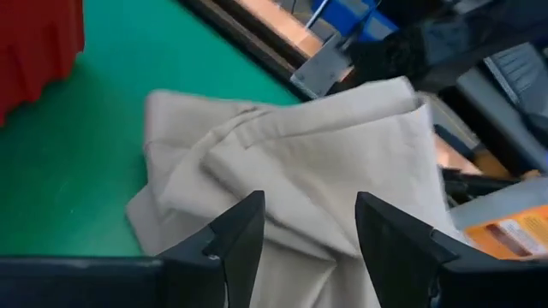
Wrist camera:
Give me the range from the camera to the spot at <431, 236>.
about 6.9cm
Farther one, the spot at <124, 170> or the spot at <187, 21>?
the spot at <187, 21>
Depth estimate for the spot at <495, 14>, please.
about 22.9cm
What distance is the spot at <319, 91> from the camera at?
about 37.6cm
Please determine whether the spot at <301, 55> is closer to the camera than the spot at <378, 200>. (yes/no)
no
